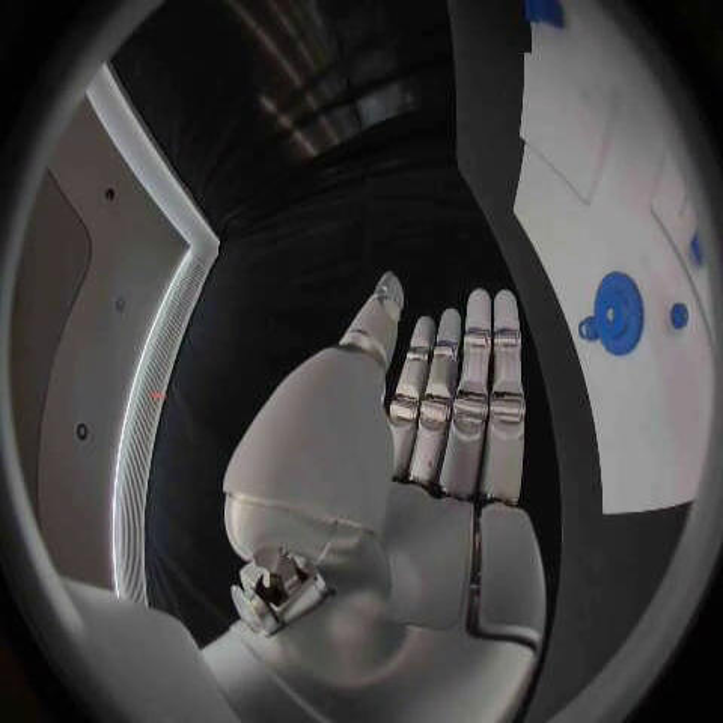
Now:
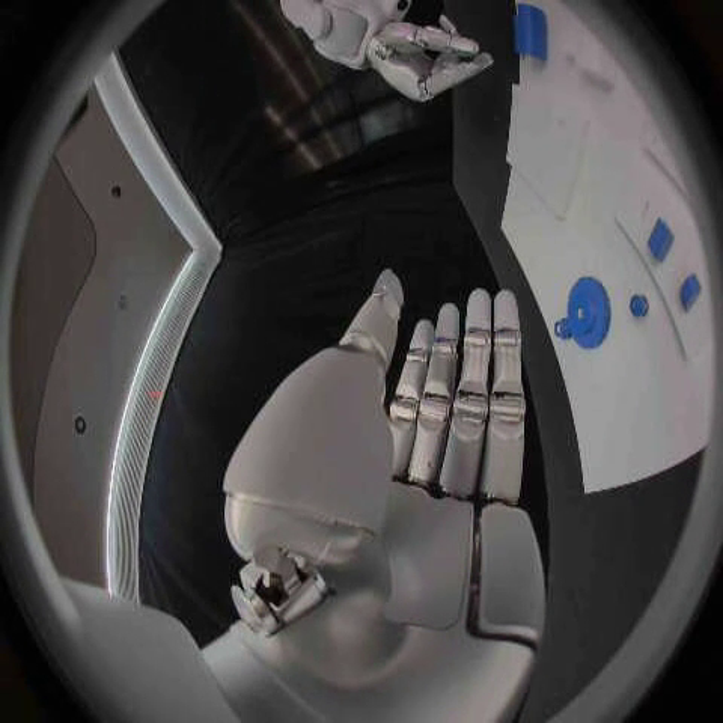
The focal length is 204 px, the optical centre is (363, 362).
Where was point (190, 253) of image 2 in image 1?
[187, 250]
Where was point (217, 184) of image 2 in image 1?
[212, 178]
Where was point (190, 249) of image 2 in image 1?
[187, 245]
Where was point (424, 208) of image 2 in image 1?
[426, 194]
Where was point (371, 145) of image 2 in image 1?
[370, 129]
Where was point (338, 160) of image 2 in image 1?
[335, 146]
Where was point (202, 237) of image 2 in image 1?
[199, 232]
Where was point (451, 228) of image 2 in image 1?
[455, 214]
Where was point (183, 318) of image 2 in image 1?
[182, 316]
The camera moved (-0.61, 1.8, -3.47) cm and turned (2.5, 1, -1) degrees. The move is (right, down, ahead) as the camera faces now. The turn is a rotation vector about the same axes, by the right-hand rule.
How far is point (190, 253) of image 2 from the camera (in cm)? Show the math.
Match in image 1: (187, 250)
Lens distortion: too large to triangulate
Estimated depth ≈ 121.4 cm
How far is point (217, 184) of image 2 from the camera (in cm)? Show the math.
Match in image 1: (212, 178)
Lens distortion: too large to triangulate
Estimated depth ≈ 106.5 cm
